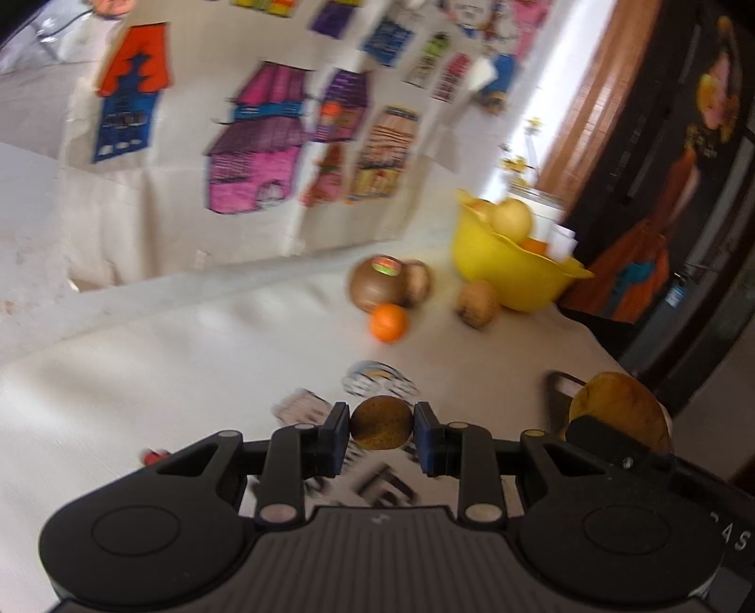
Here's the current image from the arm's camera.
Estimate, in the real 3D scene, the distance from the small round brown fruit at pixel [475, 307] to the sticker at pixel [255, 156].
Approximately 26.7 centimetres.
How wide is the small round brown fruit at pixel [475, 307] where the fingers would close on it?
4.6 centimetres wide.
Which sits in front relative to the camera, the sticker at pixel [255, 156] or the yellow bowl at pixel [528, 282]?
The sticker is nearer the lens.
